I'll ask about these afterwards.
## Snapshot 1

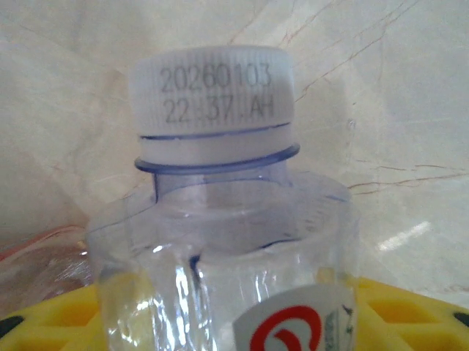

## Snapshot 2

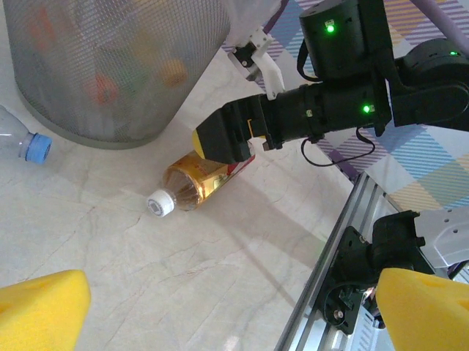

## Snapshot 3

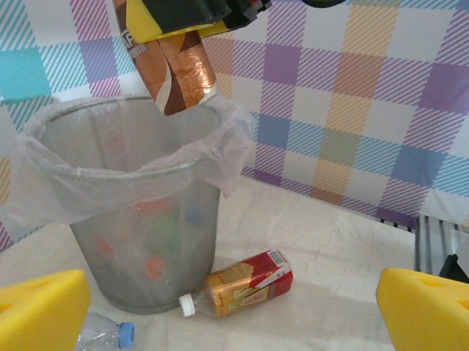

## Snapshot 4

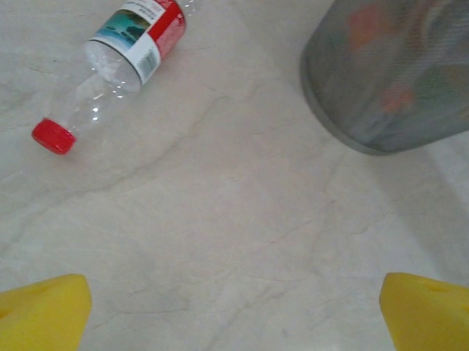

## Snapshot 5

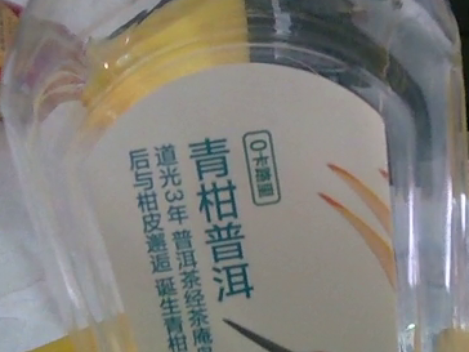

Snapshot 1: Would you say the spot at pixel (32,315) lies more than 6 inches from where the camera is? nope
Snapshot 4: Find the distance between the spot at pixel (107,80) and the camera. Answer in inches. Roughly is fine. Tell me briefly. 11 inches, roughly.
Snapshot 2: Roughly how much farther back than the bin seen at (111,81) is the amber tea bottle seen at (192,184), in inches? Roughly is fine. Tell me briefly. The gap is 3 inches.
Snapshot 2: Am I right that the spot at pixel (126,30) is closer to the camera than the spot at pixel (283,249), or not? yep
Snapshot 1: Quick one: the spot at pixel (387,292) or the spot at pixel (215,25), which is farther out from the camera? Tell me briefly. The farther one is the spot at pixel (215,25).
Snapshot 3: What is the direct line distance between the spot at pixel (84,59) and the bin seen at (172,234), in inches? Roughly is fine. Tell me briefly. That's roughly 19 inches.
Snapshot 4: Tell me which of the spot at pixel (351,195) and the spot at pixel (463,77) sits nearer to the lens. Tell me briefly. The spot at pixel (463,77) is in front.
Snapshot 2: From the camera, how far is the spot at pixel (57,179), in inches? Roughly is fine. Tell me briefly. Estimated at 13 inches.
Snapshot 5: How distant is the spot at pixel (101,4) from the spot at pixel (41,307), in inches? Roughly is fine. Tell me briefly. Roughly 13 inches.
